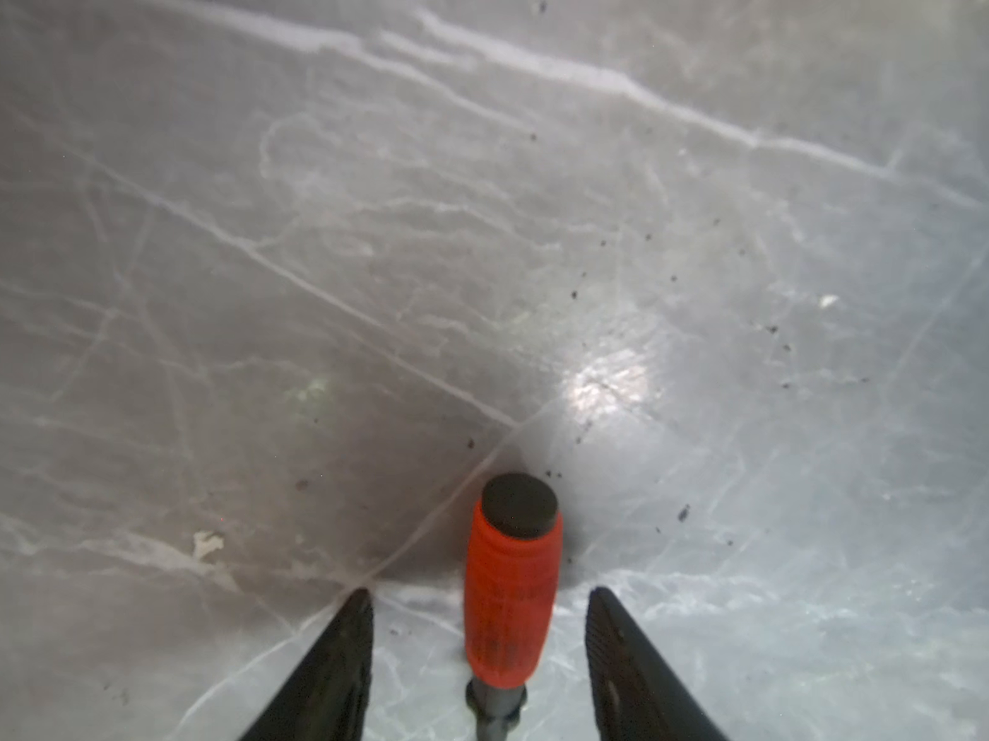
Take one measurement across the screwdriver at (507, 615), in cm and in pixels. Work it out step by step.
Real size ≈ 1.8 cm
Edges: (464, 610), (550, 620)
Size in pixels = √((550 - 464)² + (620 - 610)²) = 87 px
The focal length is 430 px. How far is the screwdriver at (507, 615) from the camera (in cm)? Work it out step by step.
Depth = focal length × real size / size in pixels = 430 × 1.8 / 87 = 8.9 cm
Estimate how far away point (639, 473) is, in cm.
9.4
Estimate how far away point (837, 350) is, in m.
0.087
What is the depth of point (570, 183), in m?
0.073
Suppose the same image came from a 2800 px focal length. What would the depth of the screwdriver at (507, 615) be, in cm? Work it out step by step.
Depth = focal length × real size / size in pixels = 2800 × 1.8 / 87 = 57.9 cm
